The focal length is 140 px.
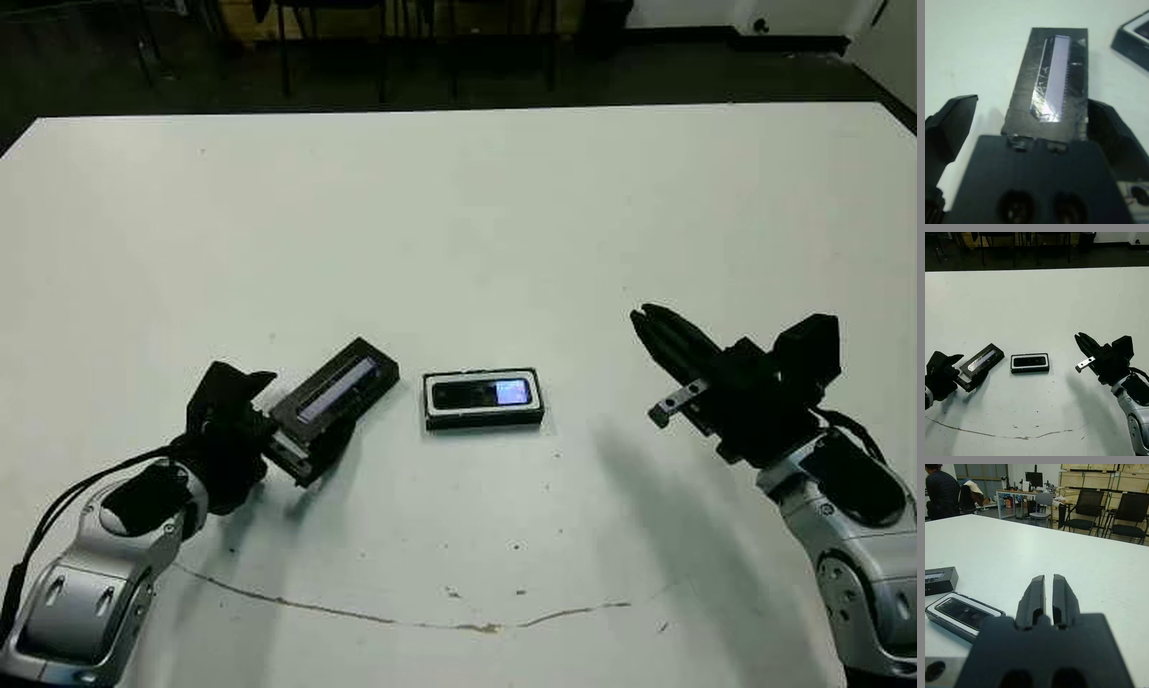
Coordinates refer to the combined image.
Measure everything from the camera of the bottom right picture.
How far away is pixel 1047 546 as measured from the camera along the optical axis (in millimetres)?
478

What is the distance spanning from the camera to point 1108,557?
41.2 centimetres

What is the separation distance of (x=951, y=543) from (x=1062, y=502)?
9.038ft

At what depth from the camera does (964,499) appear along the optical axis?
221.5 centimetres

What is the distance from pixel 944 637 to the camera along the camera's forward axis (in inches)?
7.43

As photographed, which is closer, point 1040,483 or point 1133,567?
point 1133,567

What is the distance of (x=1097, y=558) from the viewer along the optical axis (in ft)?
1.31

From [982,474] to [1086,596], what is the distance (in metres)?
5.50

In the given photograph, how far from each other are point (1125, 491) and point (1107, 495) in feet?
0.94

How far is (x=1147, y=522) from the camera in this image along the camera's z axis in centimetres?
209.3

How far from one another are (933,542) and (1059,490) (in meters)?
3.31

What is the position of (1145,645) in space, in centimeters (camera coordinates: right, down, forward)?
(15.0, 9.6, 17.4)

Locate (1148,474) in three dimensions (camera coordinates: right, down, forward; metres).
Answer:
(1.702, -1.556, 2.017)

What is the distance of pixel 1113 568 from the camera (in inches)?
13.99

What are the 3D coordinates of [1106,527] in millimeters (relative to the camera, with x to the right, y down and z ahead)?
(1247, -873, 2434)

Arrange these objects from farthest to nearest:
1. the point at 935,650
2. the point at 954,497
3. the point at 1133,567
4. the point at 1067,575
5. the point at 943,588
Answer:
the point at 954,497, the point at 1133,567, the point at 1067,575, the point at 943,588, the point at 935,650

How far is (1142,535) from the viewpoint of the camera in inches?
75.59

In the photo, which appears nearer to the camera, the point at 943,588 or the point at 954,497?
the point at 943,588

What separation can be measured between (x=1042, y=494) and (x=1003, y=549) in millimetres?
2912

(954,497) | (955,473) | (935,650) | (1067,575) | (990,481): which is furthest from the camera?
(990,481)

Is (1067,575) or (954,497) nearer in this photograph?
(1067,575)

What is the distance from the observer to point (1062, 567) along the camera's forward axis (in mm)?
356

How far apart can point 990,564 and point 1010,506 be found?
537.5cm
